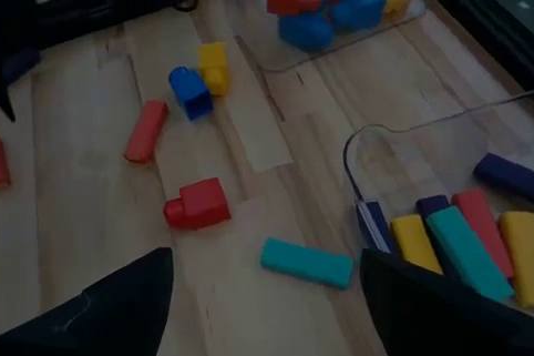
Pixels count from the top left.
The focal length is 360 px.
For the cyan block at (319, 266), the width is 2.6 centimeters.
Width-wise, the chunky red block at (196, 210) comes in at 5.7 centimeters.
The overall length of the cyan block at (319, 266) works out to 7.4 centimeters.
